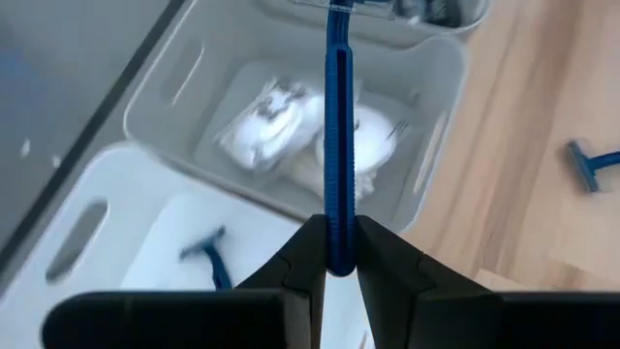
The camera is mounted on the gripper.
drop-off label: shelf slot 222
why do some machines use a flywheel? A flywheel stores rotational energy and smooths out changes in speed.
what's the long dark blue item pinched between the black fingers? It looks like a disposable razor, held by its handle.
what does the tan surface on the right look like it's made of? wood
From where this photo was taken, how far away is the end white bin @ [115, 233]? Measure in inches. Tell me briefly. Looks like 9.0 in.
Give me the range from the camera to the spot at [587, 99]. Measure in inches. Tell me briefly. Roughly 10.0 in.
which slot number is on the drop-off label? slot 222
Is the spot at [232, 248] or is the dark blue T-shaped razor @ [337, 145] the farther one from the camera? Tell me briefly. The spot at [232, 248] is further.
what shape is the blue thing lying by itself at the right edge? T-shaped
